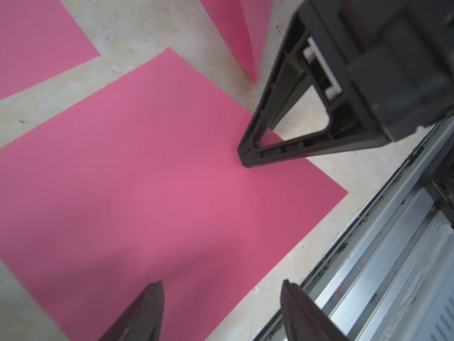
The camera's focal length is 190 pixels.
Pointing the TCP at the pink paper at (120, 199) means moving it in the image up.
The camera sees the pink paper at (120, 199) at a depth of 5.5 inches.
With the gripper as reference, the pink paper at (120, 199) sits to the left.
